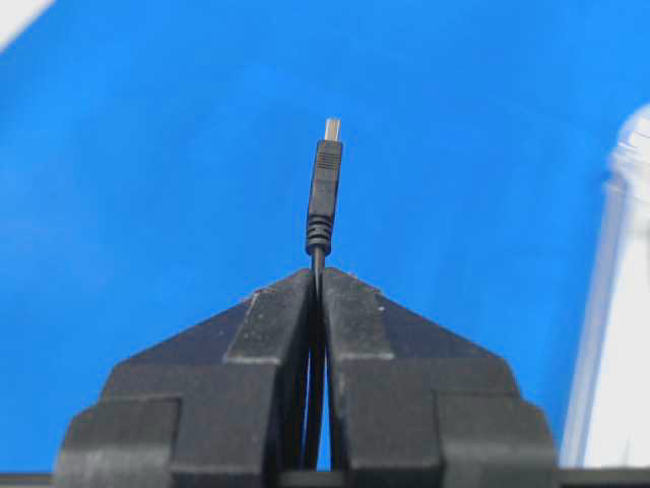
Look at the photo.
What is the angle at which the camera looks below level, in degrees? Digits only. 56
